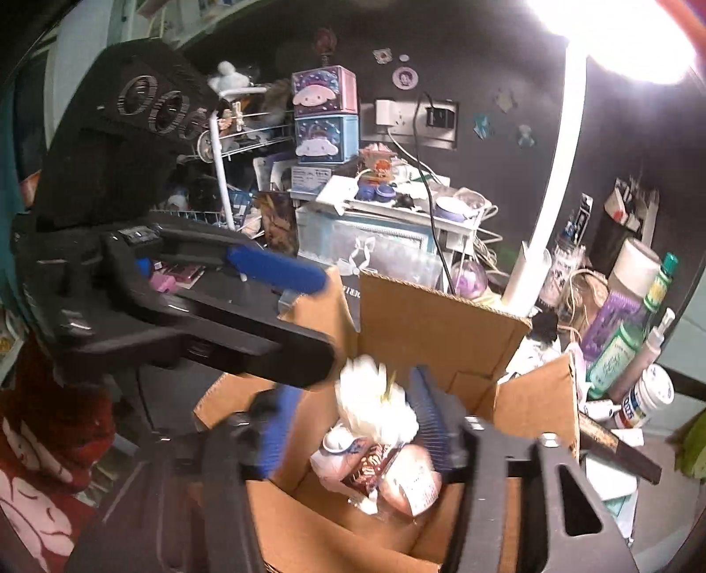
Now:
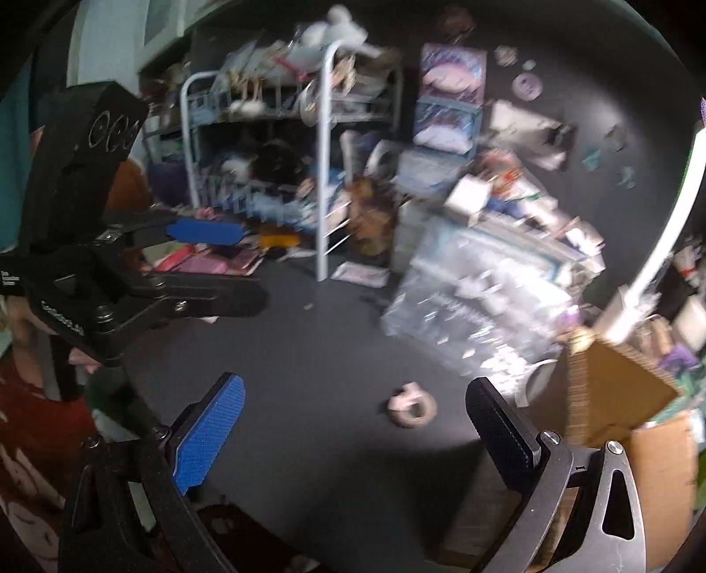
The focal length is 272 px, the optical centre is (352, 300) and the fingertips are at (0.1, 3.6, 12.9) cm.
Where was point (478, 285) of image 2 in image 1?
[352, 263]
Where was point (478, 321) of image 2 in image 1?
[356, 294]
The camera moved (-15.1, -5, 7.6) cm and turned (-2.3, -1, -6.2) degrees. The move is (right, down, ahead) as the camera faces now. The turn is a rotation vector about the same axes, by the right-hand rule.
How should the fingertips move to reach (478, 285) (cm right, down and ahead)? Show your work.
Match in image 1: (352, 263)
Lens distortion: too large to triangulate
Estimated depth ~ 32.9 cm
Right of the camera ~ 16.6 cm
Down from the camera ~ -2.0 cm
From the fingertips = (right, down, depth) - fingertips = (16.6, -2.0, 32.9) - (0.1, 3.6, 12.9) = (16.5, -5.6, 20.0) cm
Is that point where the fingertips would close? no
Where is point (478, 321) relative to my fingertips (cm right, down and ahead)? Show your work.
Match in image 1: (356, 294)
Lens distortion: too large to triangulate
Estimated depth ~ 33.0 cm
Right of the camera ~ 16.5 cm
Down from the camera ~ 2.7 cm
From the fingertips = (right, down, depth) - fingertips = (16.5, 2.7, 33.0) - (0.1, 3.6, 12.9) = (16.4, -0.9, 20.1) cm
Is that point where the fingertips would close? no
